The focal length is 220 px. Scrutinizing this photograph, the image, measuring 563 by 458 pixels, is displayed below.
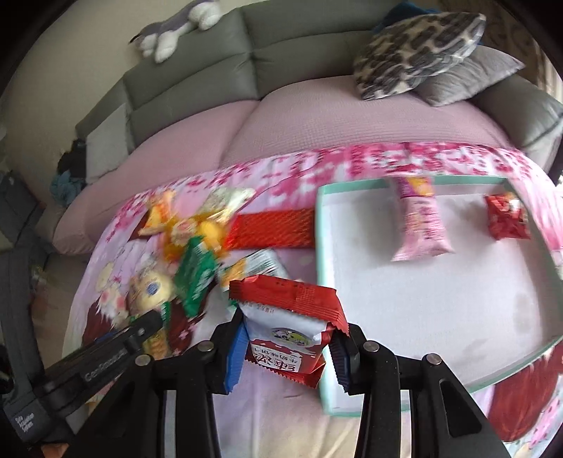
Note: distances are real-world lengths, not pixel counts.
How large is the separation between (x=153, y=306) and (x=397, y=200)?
0.29 m

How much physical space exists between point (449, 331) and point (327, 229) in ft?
0.55

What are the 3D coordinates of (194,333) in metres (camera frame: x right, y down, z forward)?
(-0.102, 0.094, 0.214)

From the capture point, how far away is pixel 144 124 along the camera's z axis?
82.9cm

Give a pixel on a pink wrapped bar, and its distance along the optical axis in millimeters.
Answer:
[421,226], 172 millimeters

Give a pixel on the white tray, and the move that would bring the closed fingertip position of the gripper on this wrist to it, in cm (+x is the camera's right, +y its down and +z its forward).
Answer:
[440, 310], offset (14.1, 2.0, 2.7)

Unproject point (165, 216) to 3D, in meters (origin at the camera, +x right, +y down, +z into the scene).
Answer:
(-0.189, -0.050, 0.302)

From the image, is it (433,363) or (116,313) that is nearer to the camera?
(433,363)

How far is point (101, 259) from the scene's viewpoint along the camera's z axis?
341 mm

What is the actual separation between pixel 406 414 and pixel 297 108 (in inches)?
23.17

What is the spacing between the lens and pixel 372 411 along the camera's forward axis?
4.5 centimetres

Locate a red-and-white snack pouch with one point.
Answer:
[287,328]

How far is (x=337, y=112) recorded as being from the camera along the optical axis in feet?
1.27

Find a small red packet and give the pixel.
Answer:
[507, 218]

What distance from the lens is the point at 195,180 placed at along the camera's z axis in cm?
39.4

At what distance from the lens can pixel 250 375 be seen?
0.18 m

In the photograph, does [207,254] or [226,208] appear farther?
[226,208]

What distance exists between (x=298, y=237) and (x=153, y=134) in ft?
3.58

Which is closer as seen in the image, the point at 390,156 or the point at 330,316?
the point at 330,316

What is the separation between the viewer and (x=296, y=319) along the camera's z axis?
0.283 ft

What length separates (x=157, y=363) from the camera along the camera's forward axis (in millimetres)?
67
